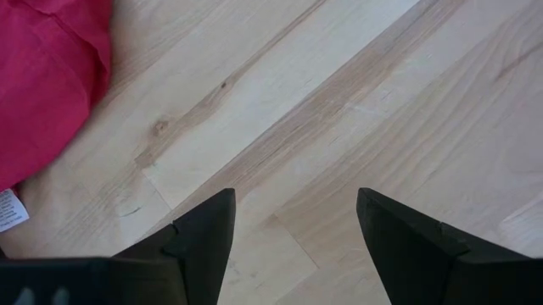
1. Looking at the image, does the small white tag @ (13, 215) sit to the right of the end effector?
no
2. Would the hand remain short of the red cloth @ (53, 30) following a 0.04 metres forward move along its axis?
yes
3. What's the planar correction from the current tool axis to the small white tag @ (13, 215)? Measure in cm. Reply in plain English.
The alignment correction needed for the small white tag @ (13, 215) in the gripper's own frame is 21.3 centimetres left and 6.2 centimetres down.
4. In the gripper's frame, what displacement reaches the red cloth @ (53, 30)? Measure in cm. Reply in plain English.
Measured from the fingertips in gripper coordinates, the red cloth @ (53, 30) lies 15.5 centimetres left, 7.2 centimetres up and 9.9 centimetres forward.
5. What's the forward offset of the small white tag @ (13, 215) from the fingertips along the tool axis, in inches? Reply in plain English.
Along where the gripper points, the separation between its tips and the small white tag @ (13, 215) is 3.4 inches.
